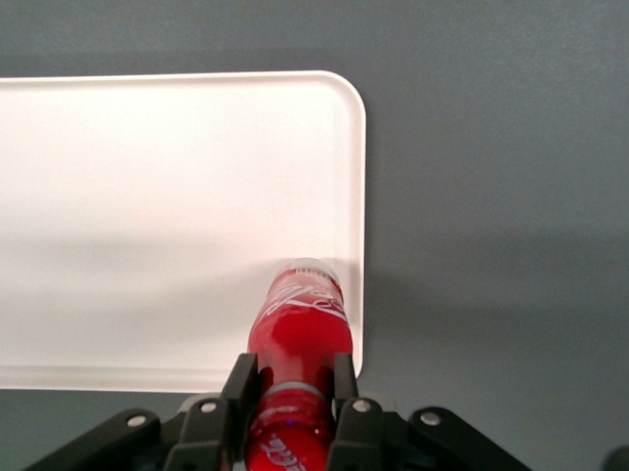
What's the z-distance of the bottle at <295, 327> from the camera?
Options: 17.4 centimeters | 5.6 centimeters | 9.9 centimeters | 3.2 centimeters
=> 17.4 centimeters
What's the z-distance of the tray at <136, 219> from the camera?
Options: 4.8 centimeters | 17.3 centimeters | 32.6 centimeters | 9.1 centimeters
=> 32.6 centimeters
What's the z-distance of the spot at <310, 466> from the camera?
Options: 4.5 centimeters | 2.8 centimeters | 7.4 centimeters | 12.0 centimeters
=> 12.0 centimeters
